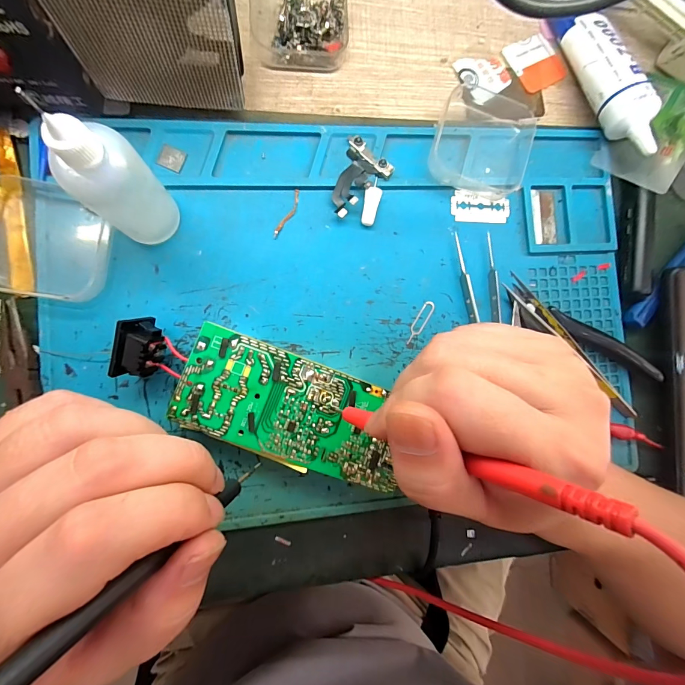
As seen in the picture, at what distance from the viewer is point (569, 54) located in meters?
0.240

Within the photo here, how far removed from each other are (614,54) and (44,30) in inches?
12.93

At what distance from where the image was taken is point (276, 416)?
18.7 cm

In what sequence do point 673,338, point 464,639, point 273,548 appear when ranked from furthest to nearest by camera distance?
point 464,639
point 673,338
point 273,548

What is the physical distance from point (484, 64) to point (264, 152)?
0.569 ft

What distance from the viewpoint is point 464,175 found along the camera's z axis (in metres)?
0.228

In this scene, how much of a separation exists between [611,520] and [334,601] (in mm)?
359

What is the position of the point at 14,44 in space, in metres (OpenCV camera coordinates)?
(-0.150, -0.136, 0.153)

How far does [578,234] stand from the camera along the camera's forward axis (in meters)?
0.239

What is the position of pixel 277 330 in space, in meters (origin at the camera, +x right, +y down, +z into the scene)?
(-0.041, -0.008, 0.212)

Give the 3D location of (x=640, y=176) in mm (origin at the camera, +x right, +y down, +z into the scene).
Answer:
(213, -118, 239)

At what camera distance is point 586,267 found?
9.54 inches

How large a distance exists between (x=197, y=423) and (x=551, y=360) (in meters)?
0.170

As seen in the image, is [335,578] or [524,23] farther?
[524,23]

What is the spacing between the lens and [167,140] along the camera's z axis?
0.671 ft

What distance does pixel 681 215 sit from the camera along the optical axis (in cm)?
25.8

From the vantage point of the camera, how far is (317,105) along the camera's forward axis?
22.7 cm

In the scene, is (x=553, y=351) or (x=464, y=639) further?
(x=464, y=639)

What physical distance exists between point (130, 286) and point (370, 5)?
0.832 feet

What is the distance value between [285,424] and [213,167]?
165 millimetres

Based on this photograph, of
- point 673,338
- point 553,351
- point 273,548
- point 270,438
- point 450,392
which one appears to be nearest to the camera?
point 450,392

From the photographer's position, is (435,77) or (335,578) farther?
(435,77)

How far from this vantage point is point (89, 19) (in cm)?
15.3
